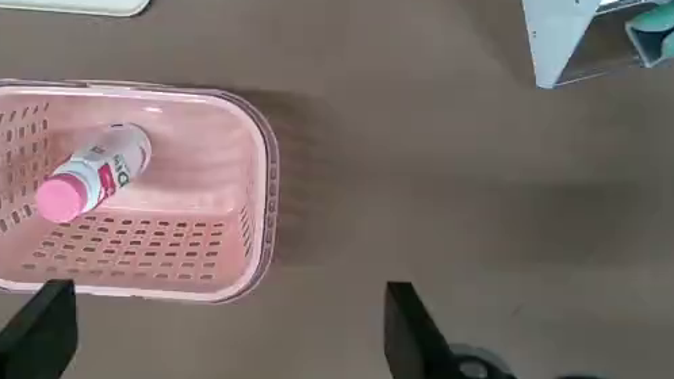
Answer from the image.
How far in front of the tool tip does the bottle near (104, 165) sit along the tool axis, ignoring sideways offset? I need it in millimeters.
327 millimeters
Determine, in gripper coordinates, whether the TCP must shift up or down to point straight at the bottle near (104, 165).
down
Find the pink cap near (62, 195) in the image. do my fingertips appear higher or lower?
lower
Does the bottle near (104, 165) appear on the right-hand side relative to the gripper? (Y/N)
N
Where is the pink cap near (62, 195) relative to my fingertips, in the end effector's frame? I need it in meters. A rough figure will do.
left: 0.16 meters; down: 0.05 meters; forward: 0.27 meters
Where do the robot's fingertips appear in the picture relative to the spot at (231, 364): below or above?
above
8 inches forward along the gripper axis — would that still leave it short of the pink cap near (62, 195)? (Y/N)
Y
